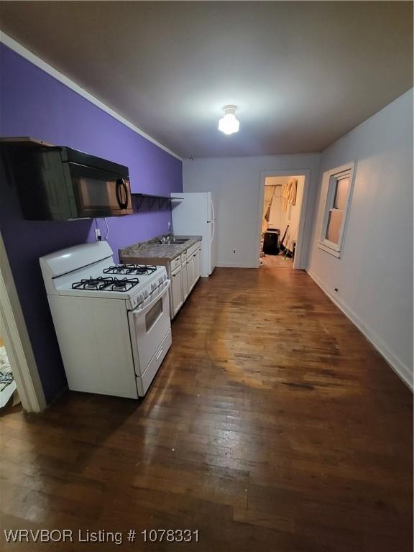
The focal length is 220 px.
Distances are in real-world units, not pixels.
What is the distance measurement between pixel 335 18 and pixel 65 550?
297cm

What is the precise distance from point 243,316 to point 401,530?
2153 millimetres

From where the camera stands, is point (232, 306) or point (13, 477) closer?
point (13, 477)

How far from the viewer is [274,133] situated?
3.18m

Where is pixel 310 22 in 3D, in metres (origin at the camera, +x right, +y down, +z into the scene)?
(0.57, -1.40, 1.22)

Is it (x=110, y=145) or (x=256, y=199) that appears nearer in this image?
(x=110, y=145)

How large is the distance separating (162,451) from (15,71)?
8.38 feet

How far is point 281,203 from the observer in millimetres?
7172

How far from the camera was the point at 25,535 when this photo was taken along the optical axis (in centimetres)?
106

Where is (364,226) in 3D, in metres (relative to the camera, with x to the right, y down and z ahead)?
(1.94, -0.61, 2.72)

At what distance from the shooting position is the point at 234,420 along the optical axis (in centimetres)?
161

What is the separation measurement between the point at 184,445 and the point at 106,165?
6.94ft

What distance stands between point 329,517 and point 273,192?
7.38 m

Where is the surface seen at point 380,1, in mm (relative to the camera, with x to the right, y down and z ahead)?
(860, -1359, 1090)

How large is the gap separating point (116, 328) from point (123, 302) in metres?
0.22

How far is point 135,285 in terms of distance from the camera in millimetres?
1667

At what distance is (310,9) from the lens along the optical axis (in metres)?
1.13

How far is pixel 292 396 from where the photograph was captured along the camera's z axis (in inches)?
71.0

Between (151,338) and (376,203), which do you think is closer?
(151,338)

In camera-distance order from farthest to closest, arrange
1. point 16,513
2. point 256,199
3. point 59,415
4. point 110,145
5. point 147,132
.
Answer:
point 256,199 → point 147,132 → point 110,145 → point 59,415 → point 16,513

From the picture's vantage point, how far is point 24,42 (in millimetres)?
1354

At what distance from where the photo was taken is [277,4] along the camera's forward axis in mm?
1100

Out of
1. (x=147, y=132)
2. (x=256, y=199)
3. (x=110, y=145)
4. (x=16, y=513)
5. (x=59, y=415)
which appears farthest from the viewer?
(x=256, y=199)
